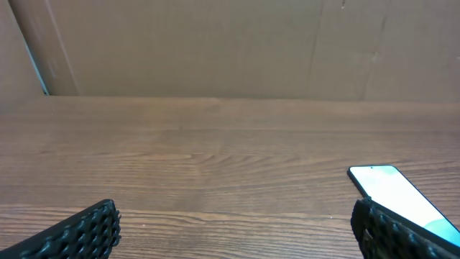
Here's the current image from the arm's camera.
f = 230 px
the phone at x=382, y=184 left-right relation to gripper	right
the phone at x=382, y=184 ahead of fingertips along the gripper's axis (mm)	192
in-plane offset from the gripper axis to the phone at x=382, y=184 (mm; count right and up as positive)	217, -143
